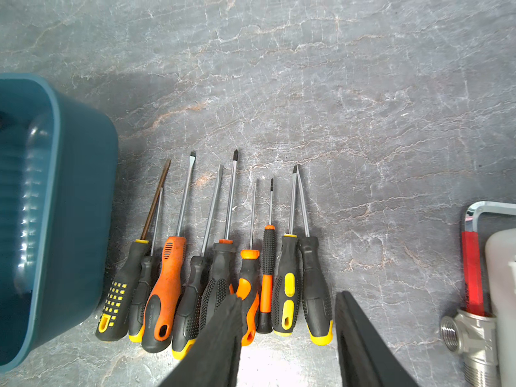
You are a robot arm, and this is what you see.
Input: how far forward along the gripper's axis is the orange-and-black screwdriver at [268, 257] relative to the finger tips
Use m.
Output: Roughly 0.108 m
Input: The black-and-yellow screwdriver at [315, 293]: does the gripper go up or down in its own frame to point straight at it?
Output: Down
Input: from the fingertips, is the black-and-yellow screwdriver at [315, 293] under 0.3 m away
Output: Yes
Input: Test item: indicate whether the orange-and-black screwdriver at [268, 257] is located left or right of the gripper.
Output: Left
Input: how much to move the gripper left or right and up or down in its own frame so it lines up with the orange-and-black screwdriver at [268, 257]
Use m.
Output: 0.024 m to the left, then 0.071 m down
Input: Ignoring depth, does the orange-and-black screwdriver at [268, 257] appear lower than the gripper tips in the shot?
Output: No
